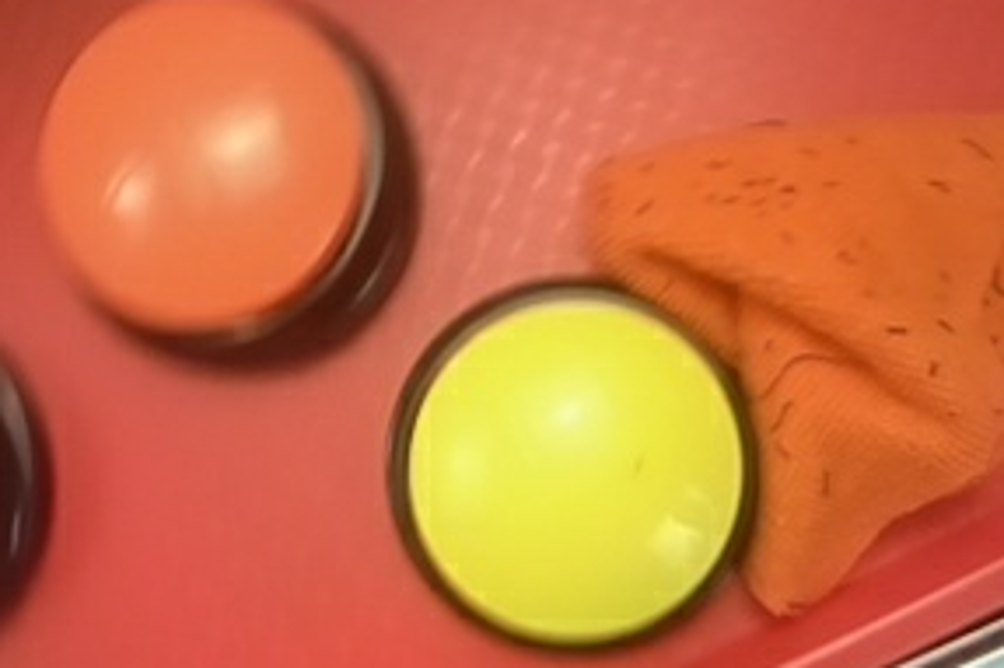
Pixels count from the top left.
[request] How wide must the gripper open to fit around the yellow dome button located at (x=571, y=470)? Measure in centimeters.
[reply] About 7.7 cm
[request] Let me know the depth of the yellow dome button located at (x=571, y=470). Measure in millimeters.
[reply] About 239 mm
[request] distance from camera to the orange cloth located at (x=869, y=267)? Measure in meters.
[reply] About 0.236 m
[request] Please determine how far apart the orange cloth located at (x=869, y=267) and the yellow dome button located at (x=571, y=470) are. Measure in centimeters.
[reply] About 7.4 cm
